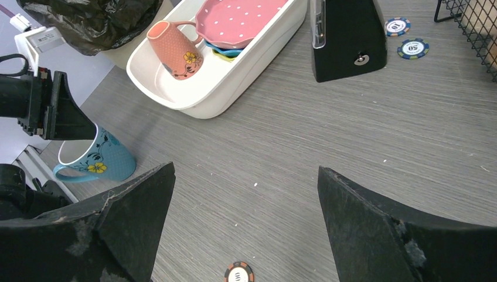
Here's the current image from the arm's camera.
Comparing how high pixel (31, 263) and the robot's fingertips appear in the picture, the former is lower.
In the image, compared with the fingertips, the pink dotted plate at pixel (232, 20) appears higher.
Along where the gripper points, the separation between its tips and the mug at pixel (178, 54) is 14.7 inches.
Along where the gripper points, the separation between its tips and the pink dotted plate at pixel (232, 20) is 16.5 inches.
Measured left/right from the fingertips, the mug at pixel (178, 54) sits 5.6 inches to the left.
